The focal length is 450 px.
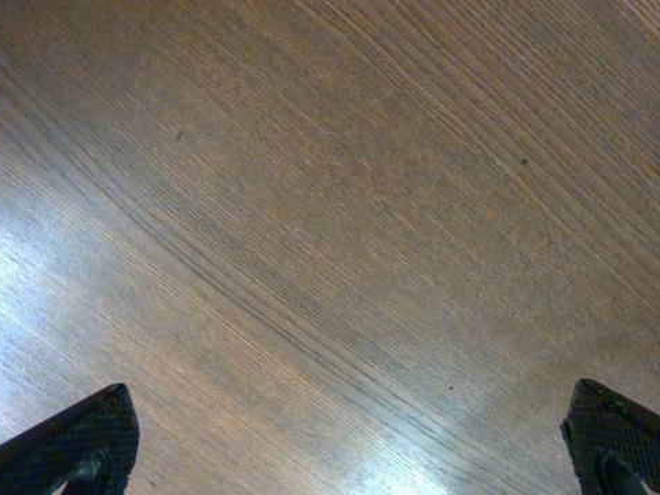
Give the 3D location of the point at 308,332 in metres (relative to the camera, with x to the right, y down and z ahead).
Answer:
(-0.013, 0.053, 0.284)

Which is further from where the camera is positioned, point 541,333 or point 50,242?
point 50,242

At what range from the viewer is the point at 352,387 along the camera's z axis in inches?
11.39

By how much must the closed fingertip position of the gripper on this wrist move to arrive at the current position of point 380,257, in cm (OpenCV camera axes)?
(2.6, -2.8, 17.3)

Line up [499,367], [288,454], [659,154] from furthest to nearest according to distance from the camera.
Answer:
[288,454]
[499,367]
[659,154]

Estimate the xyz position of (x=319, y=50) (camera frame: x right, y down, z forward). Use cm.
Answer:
(-0.5, -10.8, 24.6)

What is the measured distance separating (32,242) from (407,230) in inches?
9.31

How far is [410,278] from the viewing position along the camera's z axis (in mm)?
268

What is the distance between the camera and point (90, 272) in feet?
0.959

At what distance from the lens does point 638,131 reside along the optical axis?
0.768ft

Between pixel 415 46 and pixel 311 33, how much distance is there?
57mm

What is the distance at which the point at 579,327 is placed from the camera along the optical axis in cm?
26.3

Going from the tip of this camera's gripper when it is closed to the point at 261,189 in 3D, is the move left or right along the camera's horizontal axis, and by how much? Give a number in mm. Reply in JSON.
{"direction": "left", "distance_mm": 44}

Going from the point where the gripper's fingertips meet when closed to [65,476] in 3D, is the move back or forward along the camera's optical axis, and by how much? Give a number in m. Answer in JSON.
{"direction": "back", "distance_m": 0.020}

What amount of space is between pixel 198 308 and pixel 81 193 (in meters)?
0.100

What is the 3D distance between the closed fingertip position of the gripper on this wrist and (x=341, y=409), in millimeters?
212

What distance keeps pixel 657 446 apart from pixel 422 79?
0.708ft

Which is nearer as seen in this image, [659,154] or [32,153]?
[659,154]

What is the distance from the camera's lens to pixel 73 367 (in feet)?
1.018

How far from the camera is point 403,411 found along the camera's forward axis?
28.9cm

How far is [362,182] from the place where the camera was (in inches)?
10.18

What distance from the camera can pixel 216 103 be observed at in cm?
25.9

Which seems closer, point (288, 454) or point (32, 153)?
point (32, 153)

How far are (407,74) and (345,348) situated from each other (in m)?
0.167

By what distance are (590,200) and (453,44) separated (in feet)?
0.383

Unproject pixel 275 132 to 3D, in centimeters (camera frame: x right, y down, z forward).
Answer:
(-3.1, -6.6, 25.8)

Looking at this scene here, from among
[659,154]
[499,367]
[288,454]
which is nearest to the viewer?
[659,154]
